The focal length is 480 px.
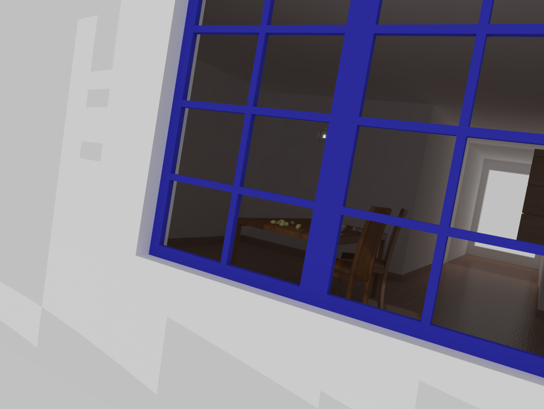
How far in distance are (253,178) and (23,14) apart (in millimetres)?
5484

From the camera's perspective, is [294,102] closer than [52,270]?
No

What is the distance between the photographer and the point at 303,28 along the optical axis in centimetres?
190

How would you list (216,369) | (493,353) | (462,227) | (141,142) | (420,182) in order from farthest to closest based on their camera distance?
(462,227), (420,182), (141,142), (216,369), (493,353)

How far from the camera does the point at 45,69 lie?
2545 millimetres

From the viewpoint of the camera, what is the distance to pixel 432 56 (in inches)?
174

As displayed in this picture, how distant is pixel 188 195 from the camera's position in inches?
262

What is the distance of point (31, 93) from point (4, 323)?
1263 millimetres

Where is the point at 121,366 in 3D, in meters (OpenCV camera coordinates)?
(-0.69, 0.74, 2.21)

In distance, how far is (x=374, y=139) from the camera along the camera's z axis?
7011 millimetres

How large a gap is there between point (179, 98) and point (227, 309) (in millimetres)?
972

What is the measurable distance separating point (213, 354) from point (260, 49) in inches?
49.7

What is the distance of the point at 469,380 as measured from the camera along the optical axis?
1486mm

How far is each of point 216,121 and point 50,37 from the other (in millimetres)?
4389

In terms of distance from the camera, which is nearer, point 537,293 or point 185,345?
point 185,345

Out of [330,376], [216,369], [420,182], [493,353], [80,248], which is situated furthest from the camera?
[420,182]

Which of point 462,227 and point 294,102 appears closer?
point 294,102

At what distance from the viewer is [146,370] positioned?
2.13 metres

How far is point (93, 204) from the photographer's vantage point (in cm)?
233

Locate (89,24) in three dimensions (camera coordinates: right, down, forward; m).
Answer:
(-0.90, -0.89, 2.39)

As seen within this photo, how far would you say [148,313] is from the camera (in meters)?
2.14

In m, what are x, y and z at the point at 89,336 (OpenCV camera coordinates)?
(-0.88, 0.63, 2.32)

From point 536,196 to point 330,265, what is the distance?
4.81 metres
